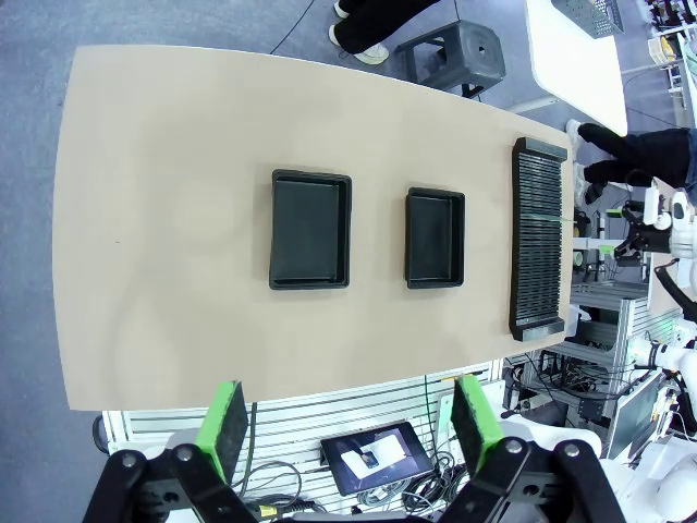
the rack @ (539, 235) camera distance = 88.7 cm
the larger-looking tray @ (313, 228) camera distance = 66.0 cm
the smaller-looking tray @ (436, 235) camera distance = 77.1 cm
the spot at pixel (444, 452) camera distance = 98.3 cm
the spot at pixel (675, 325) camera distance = 183.6 cm
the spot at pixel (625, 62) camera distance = 276.2 cm
